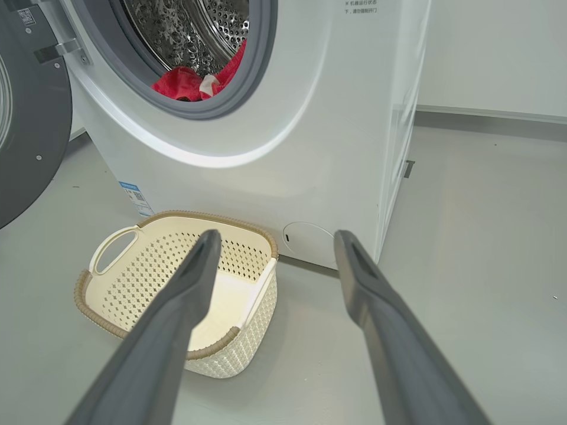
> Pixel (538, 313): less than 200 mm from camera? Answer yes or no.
no
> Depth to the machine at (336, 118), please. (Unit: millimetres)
350
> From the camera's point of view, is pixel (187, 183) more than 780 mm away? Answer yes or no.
no
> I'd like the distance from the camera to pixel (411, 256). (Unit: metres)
0.580
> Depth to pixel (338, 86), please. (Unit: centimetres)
32.8
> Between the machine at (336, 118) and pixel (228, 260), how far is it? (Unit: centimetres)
34.0
